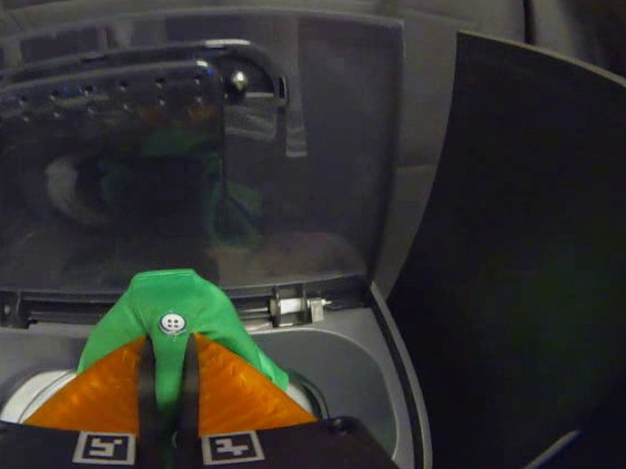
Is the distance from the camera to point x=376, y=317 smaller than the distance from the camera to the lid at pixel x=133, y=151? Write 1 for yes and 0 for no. 0
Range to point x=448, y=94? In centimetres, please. 73.0 cm
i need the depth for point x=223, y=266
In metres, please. 0.249 m
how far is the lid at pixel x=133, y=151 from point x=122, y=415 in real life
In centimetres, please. 15.4 cm
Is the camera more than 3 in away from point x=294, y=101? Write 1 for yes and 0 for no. 1
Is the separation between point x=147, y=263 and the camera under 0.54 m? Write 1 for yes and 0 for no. 1
